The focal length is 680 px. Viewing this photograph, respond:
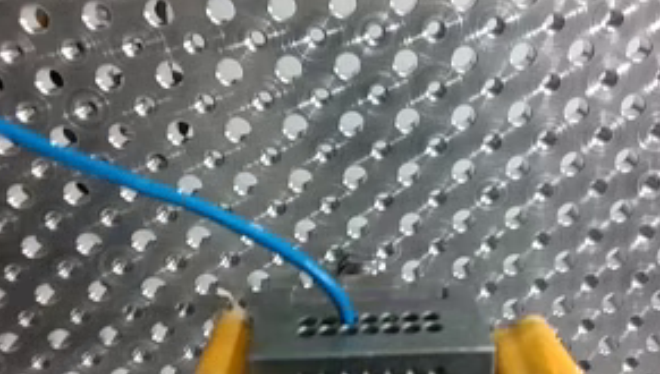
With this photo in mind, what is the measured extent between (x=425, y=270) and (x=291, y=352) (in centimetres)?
15.9

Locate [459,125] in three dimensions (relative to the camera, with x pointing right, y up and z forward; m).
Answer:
(0.046, 0.022, 0.244)

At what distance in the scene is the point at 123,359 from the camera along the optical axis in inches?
10.94

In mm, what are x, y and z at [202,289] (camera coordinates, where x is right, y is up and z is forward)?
(-49, -40, 268)

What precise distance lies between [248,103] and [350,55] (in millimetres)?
39

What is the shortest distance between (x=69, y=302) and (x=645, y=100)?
22.8cm

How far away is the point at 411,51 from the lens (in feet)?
0.77

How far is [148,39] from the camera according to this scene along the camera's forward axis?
236 mm

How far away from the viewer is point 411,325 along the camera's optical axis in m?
0.12

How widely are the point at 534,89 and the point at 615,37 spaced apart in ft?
0.10

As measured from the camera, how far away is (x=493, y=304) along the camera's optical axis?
268mm

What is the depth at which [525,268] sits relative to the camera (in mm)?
263

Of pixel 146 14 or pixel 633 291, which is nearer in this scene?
pixel 146 14

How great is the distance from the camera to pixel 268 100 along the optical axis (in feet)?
0.80

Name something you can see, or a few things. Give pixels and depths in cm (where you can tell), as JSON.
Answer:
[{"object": "blue cable", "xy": [121, 177]}, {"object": "grey connector block", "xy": [368, 341], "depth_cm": 11.3}]

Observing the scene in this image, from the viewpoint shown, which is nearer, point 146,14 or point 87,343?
point 146,14

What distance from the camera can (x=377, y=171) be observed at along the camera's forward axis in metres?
0.25
